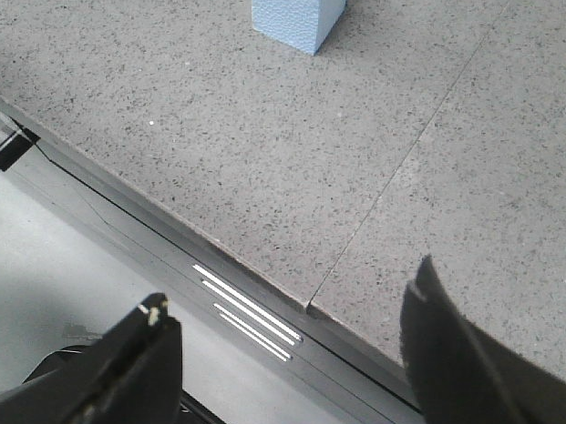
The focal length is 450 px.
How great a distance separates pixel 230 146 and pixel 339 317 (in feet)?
0.490

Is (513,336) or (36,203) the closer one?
(513,336)

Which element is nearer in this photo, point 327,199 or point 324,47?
point 327,199

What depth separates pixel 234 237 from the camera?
314 millimetres

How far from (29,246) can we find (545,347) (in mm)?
1229

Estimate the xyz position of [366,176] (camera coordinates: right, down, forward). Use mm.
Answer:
(63, -26, 336)

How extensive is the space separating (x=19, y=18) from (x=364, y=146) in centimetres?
31.3

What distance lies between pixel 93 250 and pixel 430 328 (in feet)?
4.002

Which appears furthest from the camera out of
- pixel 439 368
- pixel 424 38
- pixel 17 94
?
pixel 424 38

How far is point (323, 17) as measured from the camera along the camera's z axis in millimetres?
350

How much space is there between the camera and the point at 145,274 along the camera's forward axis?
3.840 ft

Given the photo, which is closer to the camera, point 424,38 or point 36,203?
point 424,38

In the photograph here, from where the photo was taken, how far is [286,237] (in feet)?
1.035

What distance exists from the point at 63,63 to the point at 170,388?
1.119 feet

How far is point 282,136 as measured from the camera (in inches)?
13.66

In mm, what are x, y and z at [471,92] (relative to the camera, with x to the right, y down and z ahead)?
(155, -99, 370)

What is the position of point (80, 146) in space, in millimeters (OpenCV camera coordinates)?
(-152, -50, 337)

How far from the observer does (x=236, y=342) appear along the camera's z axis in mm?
1117

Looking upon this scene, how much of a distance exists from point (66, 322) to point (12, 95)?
91.2 cm

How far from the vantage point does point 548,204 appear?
33.3cm

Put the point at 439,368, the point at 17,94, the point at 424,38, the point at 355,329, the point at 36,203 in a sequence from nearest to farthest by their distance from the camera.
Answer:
the point at 439,368, the point at 355,329, the point at 17,94, the point at 424,38, the point at 36,203

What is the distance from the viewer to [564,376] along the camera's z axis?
28.8cm

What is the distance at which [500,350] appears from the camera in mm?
83
